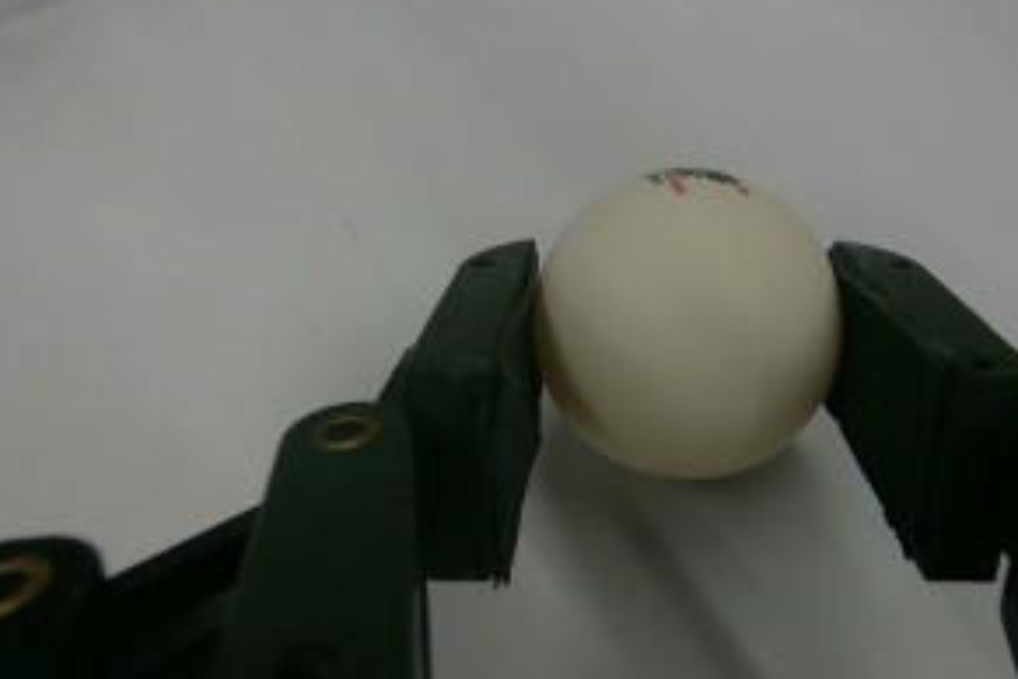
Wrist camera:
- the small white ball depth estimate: 2.8 inches.
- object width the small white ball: 1.3 inches.
